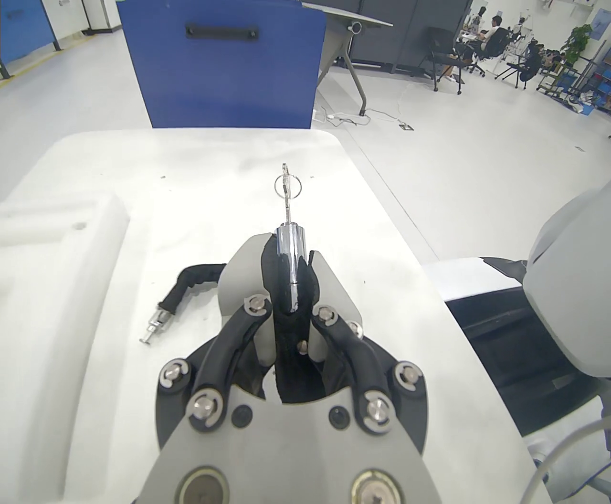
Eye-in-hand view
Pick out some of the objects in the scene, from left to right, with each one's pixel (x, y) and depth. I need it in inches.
blue box: [269, 80], 19.3 in
gray cabinet: [405, 43], 128.1 in
black office chair: [441, 41], 125.8 in
black office chair: [497, 44], 156.4 in

